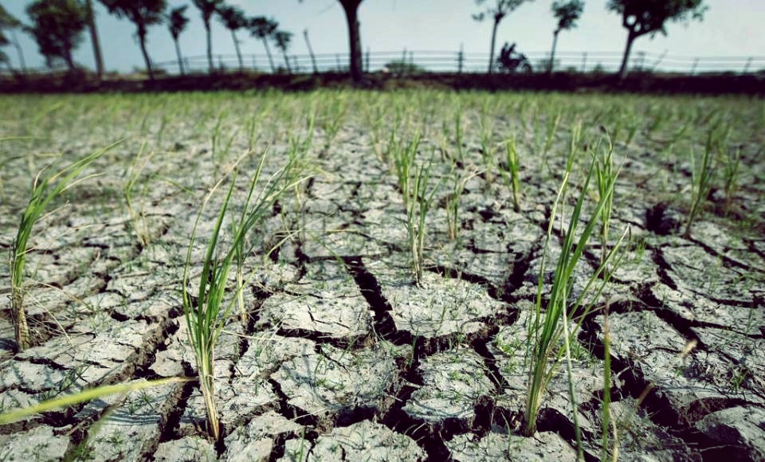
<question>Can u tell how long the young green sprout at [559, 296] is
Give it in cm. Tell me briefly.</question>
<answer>Roughly 35.7cm at its longest.</answer>
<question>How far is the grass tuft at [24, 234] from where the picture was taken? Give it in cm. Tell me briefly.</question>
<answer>Depth: 64.8cm.</answer>
